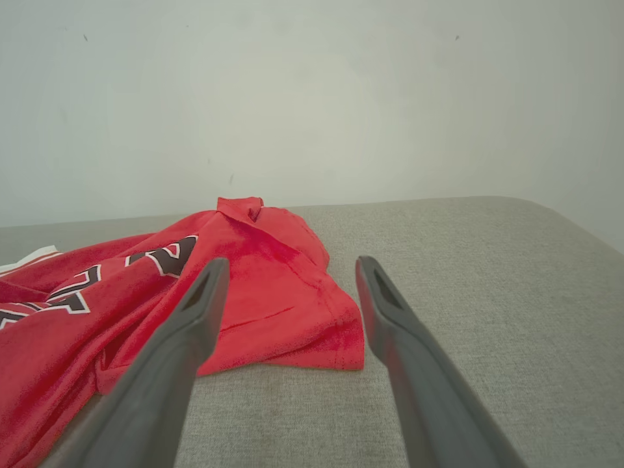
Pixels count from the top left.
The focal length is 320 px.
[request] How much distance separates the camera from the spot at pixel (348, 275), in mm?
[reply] 279
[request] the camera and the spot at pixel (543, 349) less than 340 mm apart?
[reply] Yes
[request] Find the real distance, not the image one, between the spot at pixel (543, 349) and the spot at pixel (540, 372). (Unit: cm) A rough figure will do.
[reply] 2
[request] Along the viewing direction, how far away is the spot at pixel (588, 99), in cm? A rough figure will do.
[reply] 52
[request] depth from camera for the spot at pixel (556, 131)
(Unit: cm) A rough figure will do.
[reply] 55
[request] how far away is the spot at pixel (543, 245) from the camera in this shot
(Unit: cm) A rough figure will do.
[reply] 32
